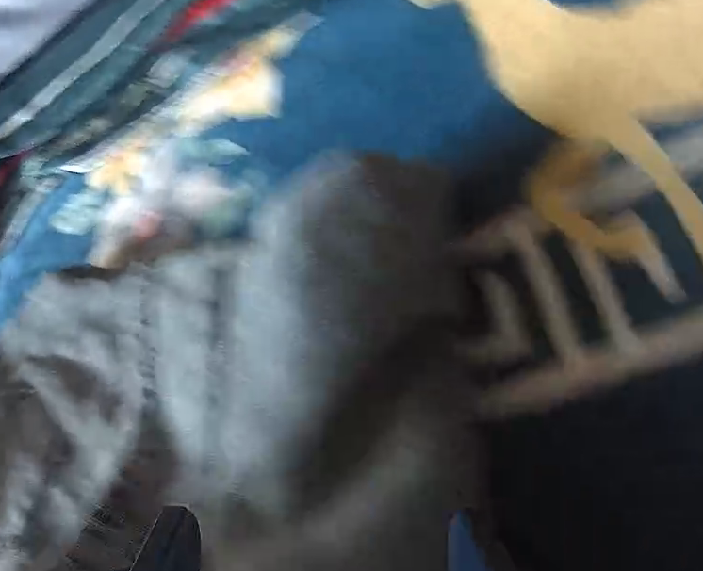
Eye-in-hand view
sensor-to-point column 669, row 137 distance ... 16 cm
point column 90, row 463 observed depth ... 25 cm
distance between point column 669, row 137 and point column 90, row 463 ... 28 cm
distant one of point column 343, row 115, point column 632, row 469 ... point column 343, row 115
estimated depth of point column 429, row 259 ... 17 cm
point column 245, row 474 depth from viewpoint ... 16 cm
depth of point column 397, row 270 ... 16 cm
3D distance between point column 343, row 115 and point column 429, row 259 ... 11 cm
